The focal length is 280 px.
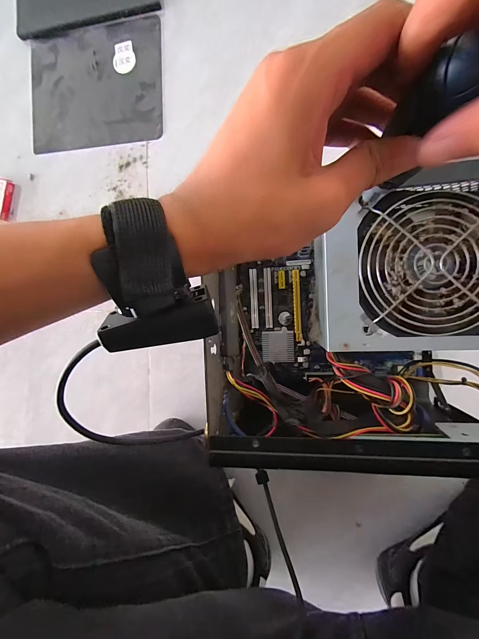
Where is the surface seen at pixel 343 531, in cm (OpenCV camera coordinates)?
(15.2, 31.1, 40.7)

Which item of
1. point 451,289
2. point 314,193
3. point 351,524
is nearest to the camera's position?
point 314,193

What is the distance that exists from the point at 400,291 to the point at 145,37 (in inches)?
22.38

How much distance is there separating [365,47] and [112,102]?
1.680 feet

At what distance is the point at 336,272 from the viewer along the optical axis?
0.762 feet

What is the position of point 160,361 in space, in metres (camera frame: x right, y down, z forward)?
(-0.134, 0.072, 0.474)

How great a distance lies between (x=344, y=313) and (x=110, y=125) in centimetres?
49.9

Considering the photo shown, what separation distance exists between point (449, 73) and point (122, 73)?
545 millimetres

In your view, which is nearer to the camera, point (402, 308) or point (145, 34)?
point (402, 308)

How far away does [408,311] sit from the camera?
8.82 inches

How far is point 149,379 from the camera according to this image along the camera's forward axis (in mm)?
464

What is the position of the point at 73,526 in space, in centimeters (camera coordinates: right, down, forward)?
(-9.5, 11.8, 15.8)

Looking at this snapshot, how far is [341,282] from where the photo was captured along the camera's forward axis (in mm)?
232

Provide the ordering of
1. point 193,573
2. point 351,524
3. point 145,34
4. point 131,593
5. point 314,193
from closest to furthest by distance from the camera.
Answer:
point 314,193 → point 131,593 → point 193,573 → point 351,524 → point 145,34

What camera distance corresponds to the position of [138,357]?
466 mm

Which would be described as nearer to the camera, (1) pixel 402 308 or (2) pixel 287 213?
(2) pixel 287 213

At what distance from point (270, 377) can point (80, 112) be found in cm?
53.7

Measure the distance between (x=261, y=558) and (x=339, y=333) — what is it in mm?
339

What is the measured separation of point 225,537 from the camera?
323 mm

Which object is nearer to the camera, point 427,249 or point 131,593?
point 131,593

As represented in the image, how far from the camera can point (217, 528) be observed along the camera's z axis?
0.320 m

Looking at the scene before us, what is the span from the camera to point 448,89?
0.108 m

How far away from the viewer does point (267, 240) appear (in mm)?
133
